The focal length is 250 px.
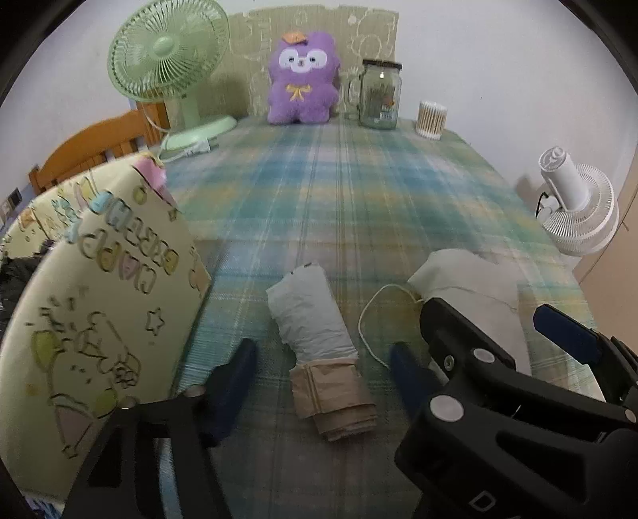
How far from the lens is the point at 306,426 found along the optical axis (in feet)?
0.34

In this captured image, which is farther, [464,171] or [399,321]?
[464,171]

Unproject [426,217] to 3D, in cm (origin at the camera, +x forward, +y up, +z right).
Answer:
(20.8, 5.7, 9.7)

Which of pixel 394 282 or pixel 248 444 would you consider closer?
pixel 248 444

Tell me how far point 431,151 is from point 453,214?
0.613ft

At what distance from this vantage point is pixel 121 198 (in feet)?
0.22

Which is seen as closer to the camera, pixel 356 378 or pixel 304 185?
pixel 356 378

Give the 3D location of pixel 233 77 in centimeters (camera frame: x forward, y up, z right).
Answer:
(39.3, 46.1, -20.1)

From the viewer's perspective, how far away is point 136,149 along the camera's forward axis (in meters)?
0.49

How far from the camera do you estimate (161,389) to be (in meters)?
0.10

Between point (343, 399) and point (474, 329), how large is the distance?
0.06 metres

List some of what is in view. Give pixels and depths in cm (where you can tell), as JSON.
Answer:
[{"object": "plaid tablecloth", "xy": [359, 208], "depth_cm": 21.4}, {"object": "yellow cartoon box", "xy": [92, 311]}, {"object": "purple plush toy", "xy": [301, 80], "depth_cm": 33.6}, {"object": "green fan", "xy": [167, 52]}, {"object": "glass jar", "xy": [379, 95]}]

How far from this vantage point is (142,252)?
84 millimetres

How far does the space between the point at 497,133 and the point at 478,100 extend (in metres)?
0.11

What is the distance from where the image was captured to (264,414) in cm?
10.7

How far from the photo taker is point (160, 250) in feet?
0.32

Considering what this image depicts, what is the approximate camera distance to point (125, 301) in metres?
0.07

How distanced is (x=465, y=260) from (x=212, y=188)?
25.6 cm
